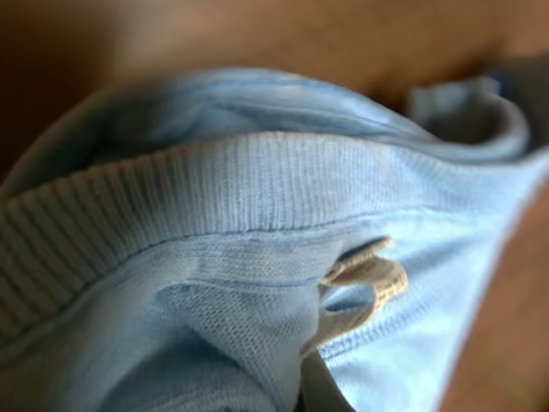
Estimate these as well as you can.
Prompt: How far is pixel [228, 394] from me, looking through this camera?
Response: Pixel [228, 394] sits about 2.4 inches away.

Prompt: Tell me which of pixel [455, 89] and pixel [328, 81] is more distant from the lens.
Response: Pixel [455, 89] is the farther one.

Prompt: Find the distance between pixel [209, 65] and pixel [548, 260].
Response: I get 10.4 inches.

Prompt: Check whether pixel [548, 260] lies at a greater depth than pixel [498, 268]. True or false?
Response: true

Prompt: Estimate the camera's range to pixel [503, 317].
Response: Around 10.0 inches.

